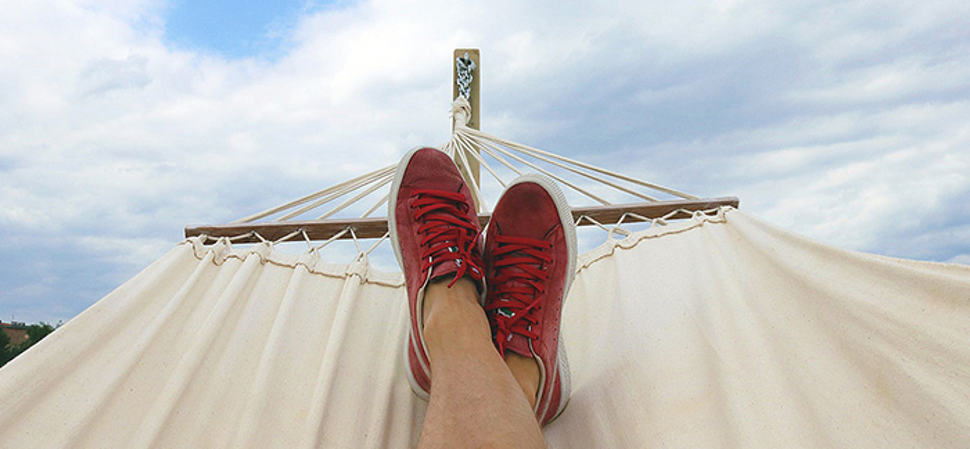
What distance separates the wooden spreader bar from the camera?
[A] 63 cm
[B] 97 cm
[B]
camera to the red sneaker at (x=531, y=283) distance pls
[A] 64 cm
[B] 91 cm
[A]
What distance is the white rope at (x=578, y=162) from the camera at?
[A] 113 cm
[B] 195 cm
[A]
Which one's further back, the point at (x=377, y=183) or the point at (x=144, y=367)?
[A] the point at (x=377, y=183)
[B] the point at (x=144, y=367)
[A]
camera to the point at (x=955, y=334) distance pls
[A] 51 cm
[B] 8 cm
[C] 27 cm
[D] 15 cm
[A]
